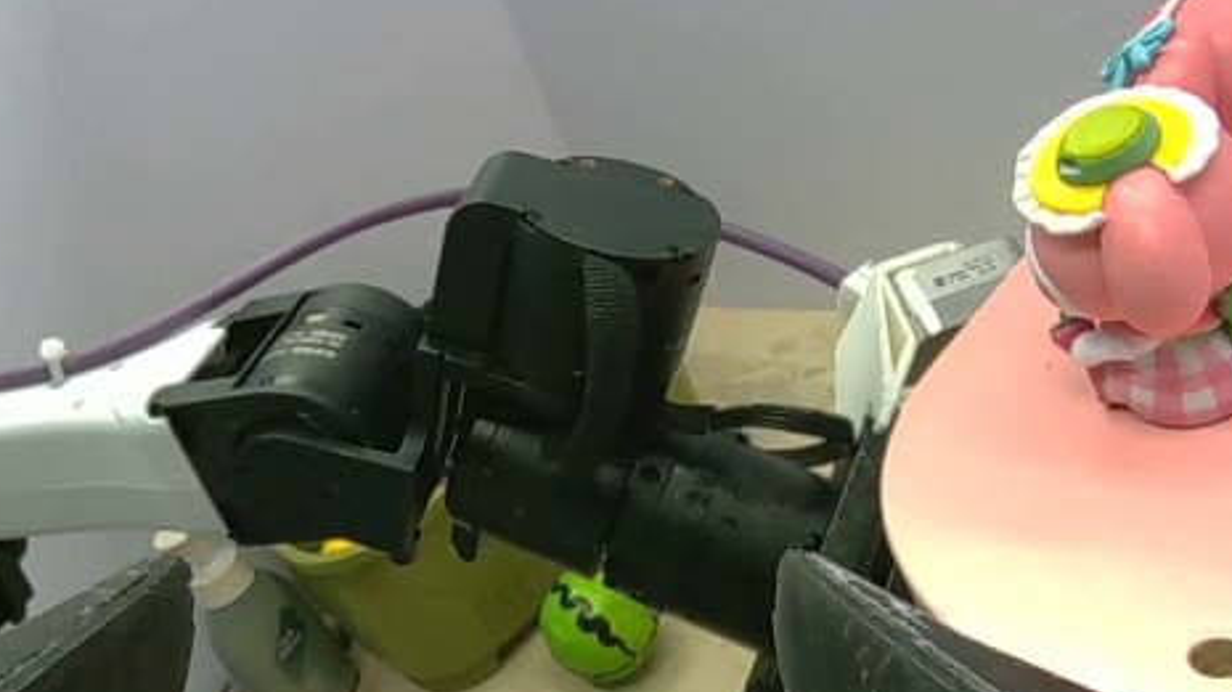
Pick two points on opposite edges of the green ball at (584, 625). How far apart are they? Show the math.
Real size ≈ 7.9 cm
Endpoints: (543, 602), (645, 659)
Size in the image = √((645 − 543)² + (659 − 602)²) = 117 px
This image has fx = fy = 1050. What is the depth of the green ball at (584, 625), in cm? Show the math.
Depth = focal length × real size ÷ size in the image = 1050 × 7.9 ÷ 117 = 70.9 cm
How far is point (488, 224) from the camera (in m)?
0.265
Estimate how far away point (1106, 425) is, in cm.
20.8
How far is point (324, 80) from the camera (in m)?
0.956
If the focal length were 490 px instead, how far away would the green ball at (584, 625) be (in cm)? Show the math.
Depth = focal length × real size ÷ size in the image = 490 × 7.9 ÷ 117 = 33.1 cm
